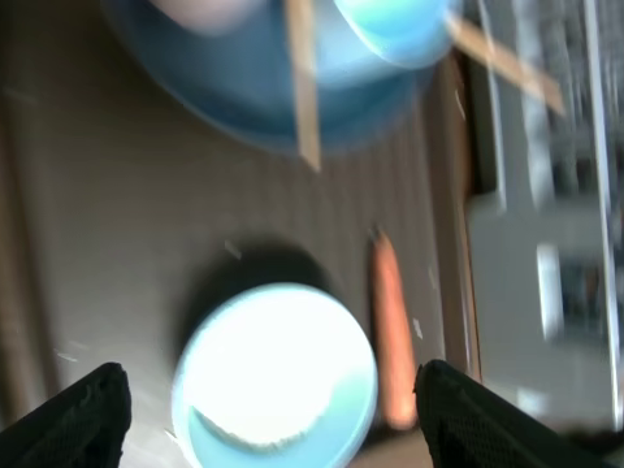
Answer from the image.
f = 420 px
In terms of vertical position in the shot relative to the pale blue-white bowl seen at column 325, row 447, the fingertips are further up.
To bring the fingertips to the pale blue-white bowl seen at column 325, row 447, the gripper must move 3.9 centimeters right, 18.8 centimeters down and 12.6 centimeters forward.
